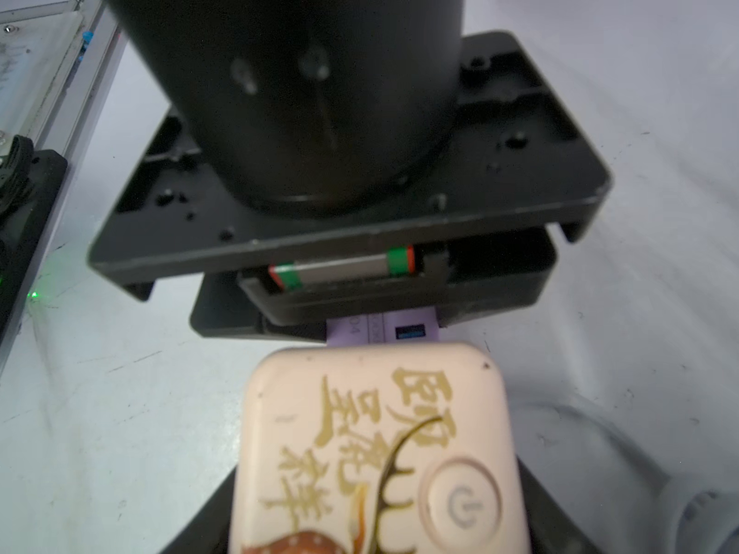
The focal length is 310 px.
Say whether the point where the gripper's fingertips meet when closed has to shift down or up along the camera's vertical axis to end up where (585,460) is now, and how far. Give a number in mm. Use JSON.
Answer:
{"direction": "down", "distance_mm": 23}

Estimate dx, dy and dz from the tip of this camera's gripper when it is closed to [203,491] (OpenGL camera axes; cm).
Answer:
(-7.9, -4.2, -5.0)

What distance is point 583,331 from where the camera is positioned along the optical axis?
150mm

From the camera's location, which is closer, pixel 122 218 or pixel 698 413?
pixel 122 218

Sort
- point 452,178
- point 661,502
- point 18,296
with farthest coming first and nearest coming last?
point 18,296 → point 661,502 → point 452,178

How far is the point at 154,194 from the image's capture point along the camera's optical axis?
0.074 m

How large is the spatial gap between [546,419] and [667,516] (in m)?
0.051

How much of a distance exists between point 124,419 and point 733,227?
1.087 ft

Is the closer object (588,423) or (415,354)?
(415,354)

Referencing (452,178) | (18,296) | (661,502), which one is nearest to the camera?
(452,178)

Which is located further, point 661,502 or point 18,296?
point 18,296

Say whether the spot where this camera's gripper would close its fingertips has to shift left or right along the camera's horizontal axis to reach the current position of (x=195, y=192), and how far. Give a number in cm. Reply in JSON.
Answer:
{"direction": "left", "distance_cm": 4.2}

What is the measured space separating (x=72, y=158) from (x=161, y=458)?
23.0 centimetres

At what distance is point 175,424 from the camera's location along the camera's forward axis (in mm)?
159

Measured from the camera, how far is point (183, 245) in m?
0.062

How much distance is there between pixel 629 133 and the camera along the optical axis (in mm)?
189

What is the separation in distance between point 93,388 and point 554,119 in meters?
0.233

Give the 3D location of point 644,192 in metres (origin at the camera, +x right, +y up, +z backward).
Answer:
(0.157, 0.045, -0.173)

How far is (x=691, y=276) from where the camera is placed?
15.3 cm

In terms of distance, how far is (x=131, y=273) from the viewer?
64 millimetres

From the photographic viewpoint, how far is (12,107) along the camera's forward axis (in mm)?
276

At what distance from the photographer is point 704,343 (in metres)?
0.141

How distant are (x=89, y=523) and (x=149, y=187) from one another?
16.3 centimetres

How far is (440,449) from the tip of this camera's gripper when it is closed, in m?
0.043

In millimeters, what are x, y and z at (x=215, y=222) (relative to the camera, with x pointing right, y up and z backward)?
(-31, 10, -64)

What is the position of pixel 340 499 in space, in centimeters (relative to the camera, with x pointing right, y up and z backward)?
(-0.5, -3.7, -5.7)
